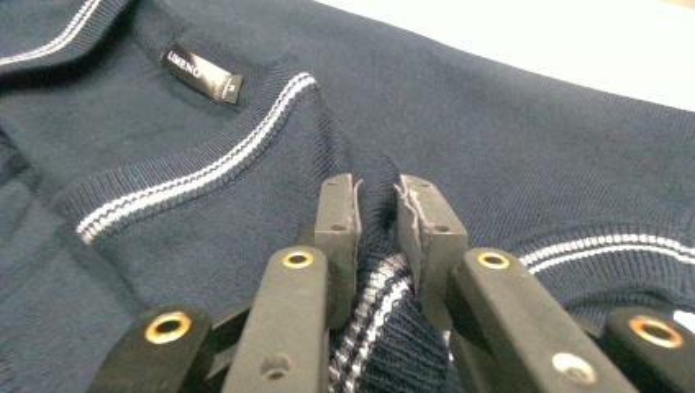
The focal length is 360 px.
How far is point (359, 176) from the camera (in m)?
0.124
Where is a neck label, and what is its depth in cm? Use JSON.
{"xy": [204, 74], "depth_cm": 19.1}
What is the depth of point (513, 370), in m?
0.049
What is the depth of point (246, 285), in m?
0.107
